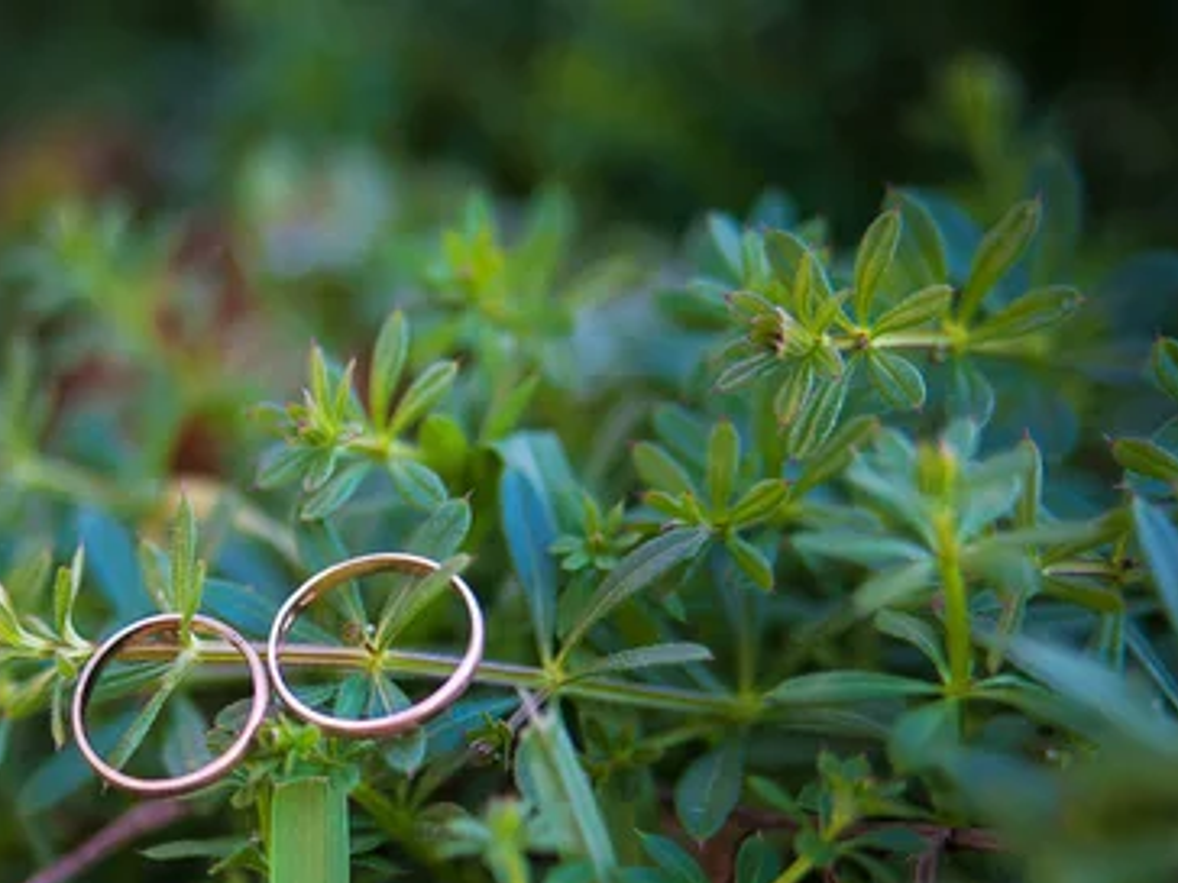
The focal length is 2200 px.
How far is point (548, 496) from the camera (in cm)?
23.7
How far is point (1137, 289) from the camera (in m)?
0.263
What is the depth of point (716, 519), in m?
0.222
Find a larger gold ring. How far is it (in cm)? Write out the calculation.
Pixel: (396, 716)
Edge pixels: (266, 648), (483, 648)
Apparent span = 483 - 266 = 217 px
Real span: about 2.1 cm
Distance from the camera = focal length * real span / apparent span = 2200 * 2.1 / 217 = 21.3 cm
